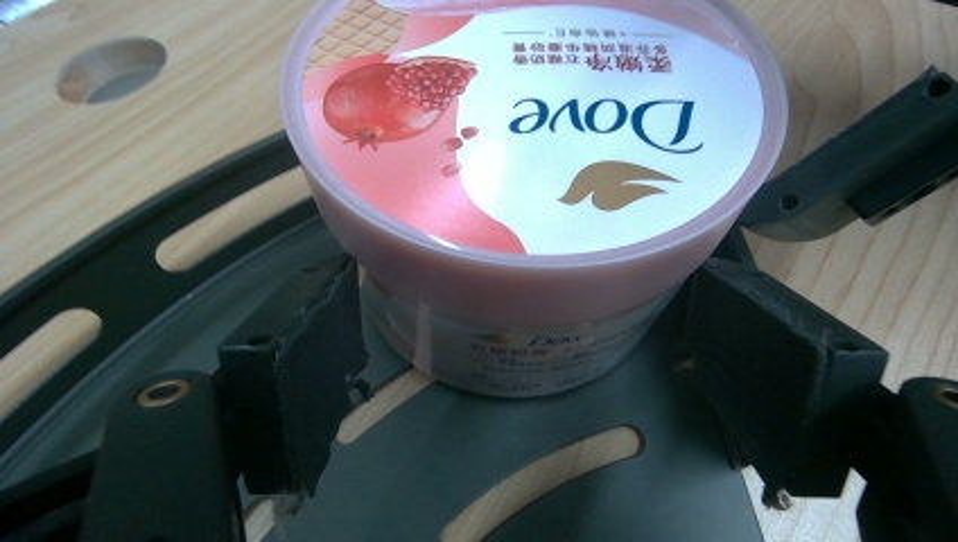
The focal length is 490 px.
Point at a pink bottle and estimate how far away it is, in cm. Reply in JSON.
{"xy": [536, 152], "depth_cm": 7.4}
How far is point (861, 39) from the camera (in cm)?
21.4
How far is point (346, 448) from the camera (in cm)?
12.9
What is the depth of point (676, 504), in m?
0.118
